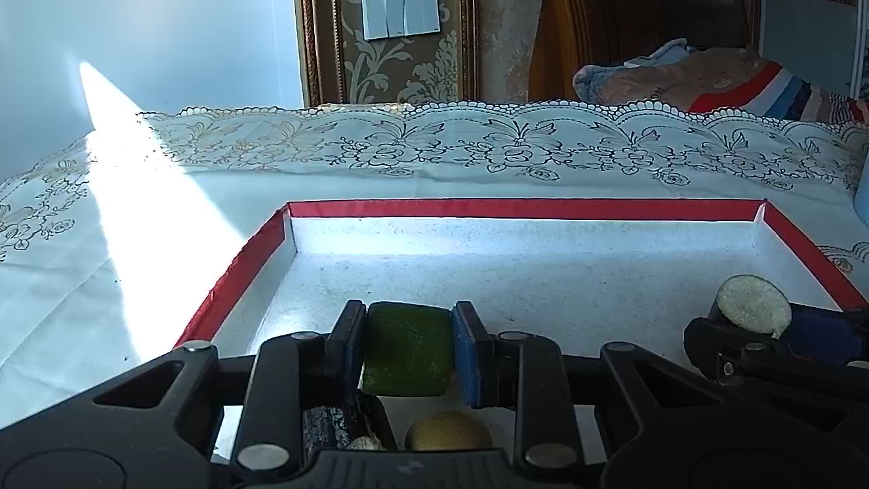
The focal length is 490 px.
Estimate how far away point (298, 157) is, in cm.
45.7
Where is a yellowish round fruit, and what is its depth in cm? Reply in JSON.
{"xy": [447, 431], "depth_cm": 14.7}
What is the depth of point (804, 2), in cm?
229.2
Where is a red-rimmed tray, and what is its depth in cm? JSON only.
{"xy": [519, 209], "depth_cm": 28.0}
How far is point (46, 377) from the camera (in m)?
0.19
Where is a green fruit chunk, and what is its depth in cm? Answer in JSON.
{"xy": [408, 349], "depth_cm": 13.8}
